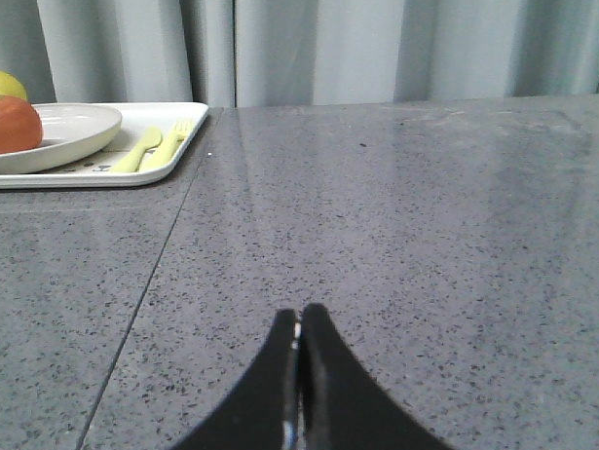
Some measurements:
(1) Which one is farther, camera-wise: pixel (x=269, y=189) or pixel (x=395, y=67)?
Solution: pixel (x=395, y=67)
(2) Pixel (x=343, y=335) vs pixel (x=517, y=392): how much deeper into the scene is the first?
Solution: around 3.4 cm
(3) From the camera, how far is pixel (x=31, y=129)?
Solution: around 46.6 cm
(4) distance camera pixel (x=84, y=107)
Solution: around 58.8 cm
(5) how far away is pixel (x=7, y=284) from the camera in this shot
Solution: around 28.8 cm
(6) How far does pixel (x=517, y=392) sit from pixel (x=343, y=335)?
Solution: around 8.0 cm
(7) what's the real distance pixel (x=84, y=107) to pixel (x=31, y=129)
Solution: around 13.2 cm
